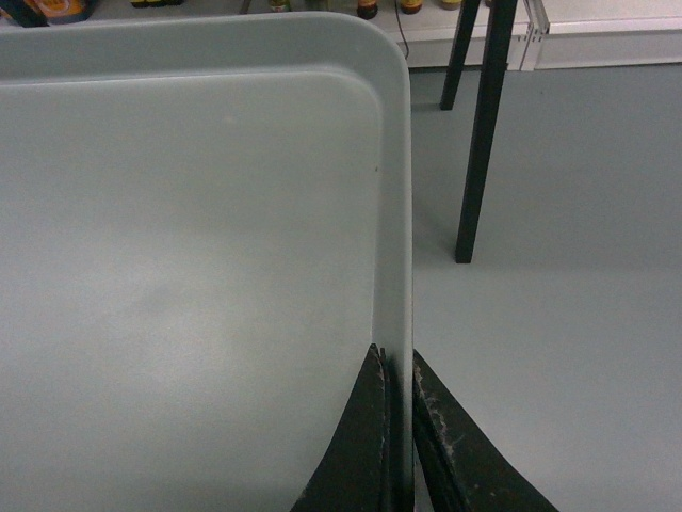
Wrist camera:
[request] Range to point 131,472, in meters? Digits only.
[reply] 0.097
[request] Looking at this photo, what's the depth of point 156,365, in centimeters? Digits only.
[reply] 10.7
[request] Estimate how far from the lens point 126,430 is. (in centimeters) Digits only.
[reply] 10.0
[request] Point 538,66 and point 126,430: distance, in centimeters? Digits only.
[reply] 159.4
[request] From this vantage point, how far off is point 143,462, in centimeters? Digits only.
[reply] 9.7
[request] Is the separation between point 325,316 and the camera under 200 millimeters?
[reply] yes
